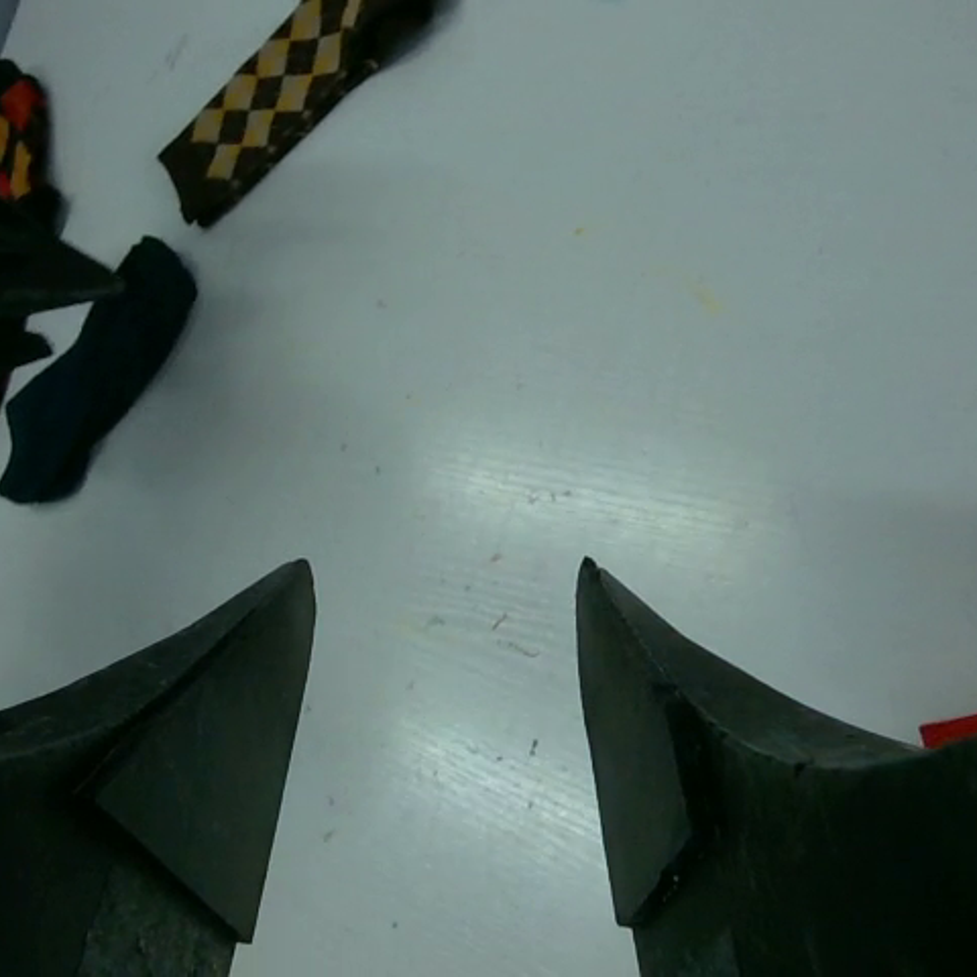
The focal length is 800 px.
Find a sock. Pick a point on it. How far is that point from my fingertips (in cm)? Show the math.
Where the fingertips would meet: pixel (441, 584), depth ≈ 14.9 cm
Sock: pixel (76, 401), depth ≈ 49.8 cm
Ahead = object depth - fingertip depth = 49.8 - 14.9 = 34.9 cm
Right of the fingertips ≈ -24.1 cm
Down from the fingertips ≈ -7.0 cm
Total distance = √(ahead² + right² + down²) = √(34.9² + (-24.1)² + (-7.0)²) = 43.0 cm
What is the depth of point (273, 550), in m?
0.41
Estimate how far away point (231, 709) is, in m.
0.10
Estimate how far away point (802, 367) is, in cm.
29.8
